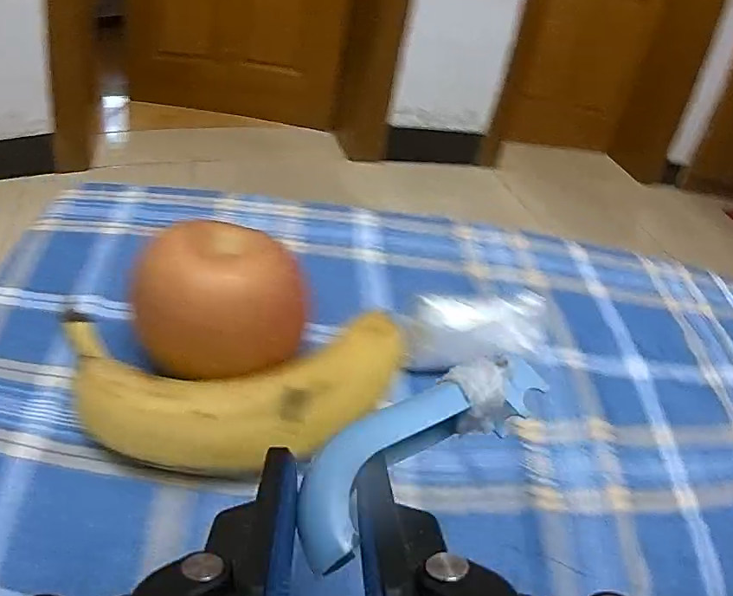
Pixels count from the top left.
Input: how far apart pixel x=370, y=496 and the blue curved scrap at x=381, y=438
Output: Straight line: 1.9 cm.
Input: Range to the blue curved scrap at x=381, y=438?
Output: Depth: 11.7 cm.
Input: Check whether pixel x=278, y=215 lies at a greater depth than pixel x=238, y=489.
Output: Yes
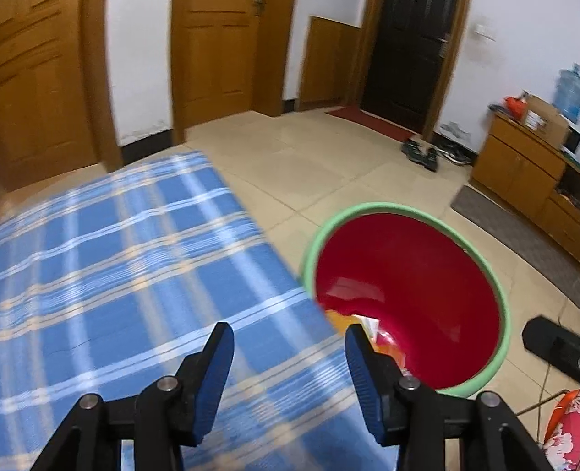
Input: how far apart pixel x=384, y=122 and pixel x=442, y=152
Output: Straight line: 67.3 cm.
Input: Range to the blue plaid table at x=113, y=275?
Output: Depth: 20.4 cm.
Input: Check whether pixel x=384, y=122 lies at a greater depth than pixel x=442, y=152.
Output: Yes
